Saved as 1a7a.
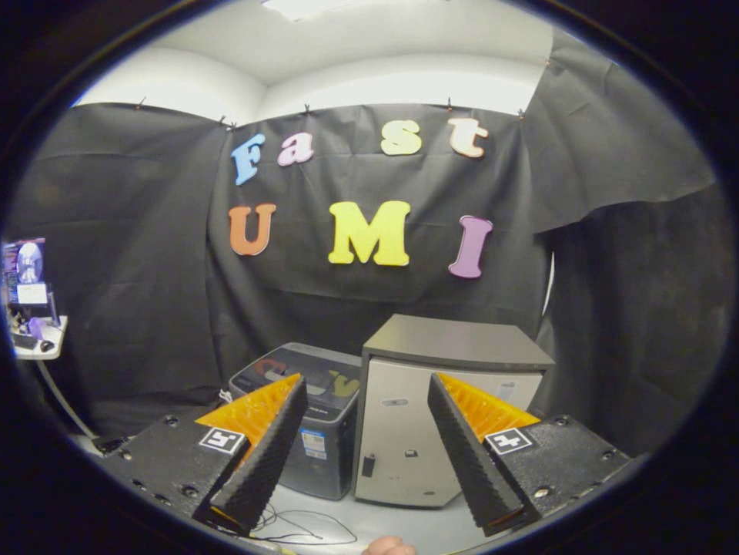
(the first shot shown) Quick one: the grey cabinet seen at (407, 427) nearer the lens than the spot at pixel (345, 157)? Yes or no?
Yes.

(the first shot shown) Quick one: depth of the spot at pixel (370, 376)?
457 millimeters.

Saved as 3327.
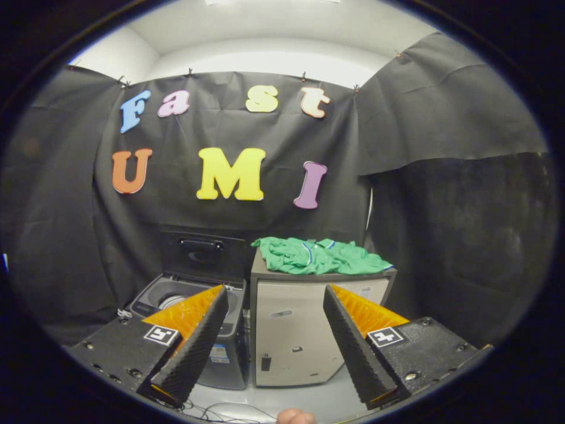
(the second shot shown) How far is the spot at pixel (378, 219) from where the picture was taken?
978 millimeters.

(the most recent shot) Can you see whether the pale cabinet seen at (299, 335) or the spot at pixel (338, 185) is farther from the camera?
The spot at pixel (338, 185).

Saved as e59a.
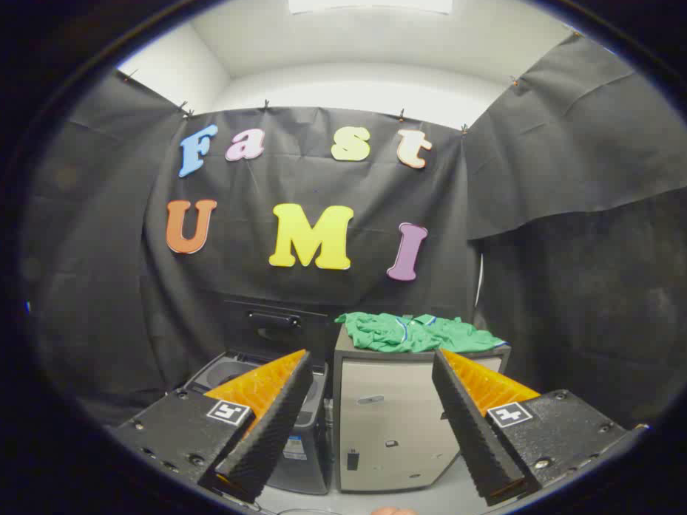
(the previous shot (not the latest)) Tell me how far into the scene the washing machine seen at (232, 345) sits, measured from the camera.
409 millimeters.

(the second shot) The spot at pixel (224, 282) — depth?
693 millimeters.

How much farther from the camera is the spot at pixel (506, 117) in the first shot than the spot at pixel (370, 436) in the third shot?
485 millimeters.

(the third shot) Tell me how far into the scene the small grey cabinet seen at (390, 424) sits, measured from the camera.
398 millimeters.

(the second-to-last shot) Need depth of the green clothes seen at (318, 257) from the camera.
499 millimeters.

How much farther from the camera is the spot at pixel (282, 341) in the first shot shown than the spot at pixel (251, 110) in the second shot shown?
278 millimeters.

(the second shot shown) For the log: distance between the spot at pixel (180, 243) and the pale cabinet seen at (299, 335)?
577 millimeters.

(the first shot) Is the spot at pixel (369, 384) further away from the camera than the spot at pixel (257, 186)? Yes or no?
No.

